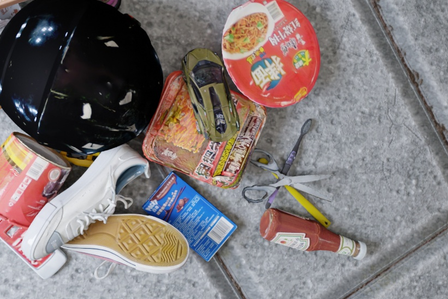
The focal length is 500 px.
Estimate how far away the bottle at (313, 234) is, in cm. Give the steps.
Opposite edges: (260, 221), (365, 254)
Physical span ≈ 20.5 cm
Span in pixels = √((365 − 260)² + (254 − 221)²) = 110 px
Depth = focal length × physical span / span in pixels = 500 × 20.5 / 110 = 93.2 cm
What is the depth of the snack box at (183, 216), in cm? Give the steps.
Opposite edges: (156, 189), (223, 244)
Physical span ≈ 15.7 cm
Span in pixels = √((223 − 156)² + (244 − 189)²) = 87 px
Depth = focal length × physical span / span in pixels = 500 × 15.7 / 87 = 90.2 cm
